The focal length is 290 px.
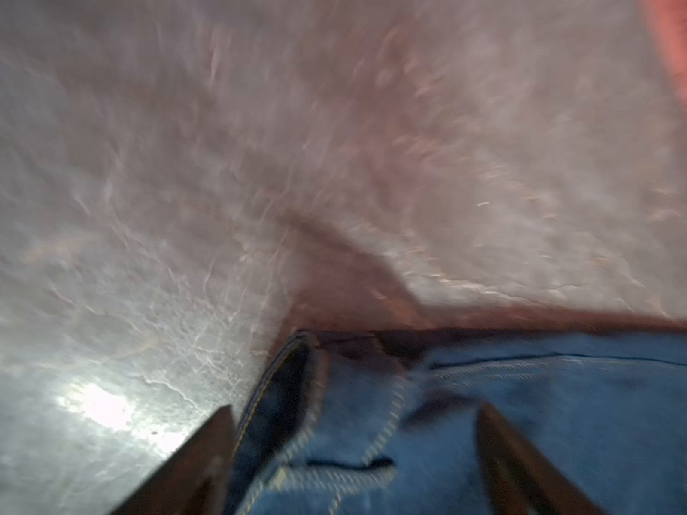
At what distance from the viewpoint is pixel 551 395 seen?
195 millimetres

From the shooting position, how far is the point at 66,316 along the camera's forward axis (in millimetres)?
128

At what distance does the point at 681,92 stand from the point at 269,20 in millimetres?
348

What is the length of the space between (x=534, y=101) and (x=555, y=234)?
0.089 metres

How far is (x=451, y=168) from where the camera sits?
0.583 ft

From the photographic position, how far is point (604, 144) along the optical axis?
0.216 meters

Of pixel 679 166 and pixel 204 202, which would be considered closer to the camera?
pixel 204 202

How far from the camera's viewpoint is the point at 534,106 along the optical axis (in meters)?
0.194

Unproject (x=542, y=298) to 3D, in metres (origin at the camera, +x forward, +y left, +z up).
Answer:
(0.209, -0.148, -0.028)

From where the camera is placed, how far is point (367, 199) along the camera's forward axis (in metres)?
0.163

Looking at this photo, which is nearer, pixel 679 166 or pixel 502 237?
pixel 502 237

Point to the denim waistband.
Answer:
(525, 424)

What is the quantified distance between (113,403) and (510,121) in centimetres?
26.6

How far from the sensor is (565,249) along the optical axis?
0.696ft

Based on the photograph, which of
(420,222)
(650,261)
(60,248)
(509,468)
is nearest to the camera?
(509,468)

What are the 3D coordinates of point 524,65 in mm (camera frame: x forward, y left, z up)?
(189, -122, 120)

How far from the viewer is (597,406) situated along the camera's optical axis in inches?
8.62

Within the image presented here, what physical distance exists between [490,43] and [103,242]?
9.33 inches
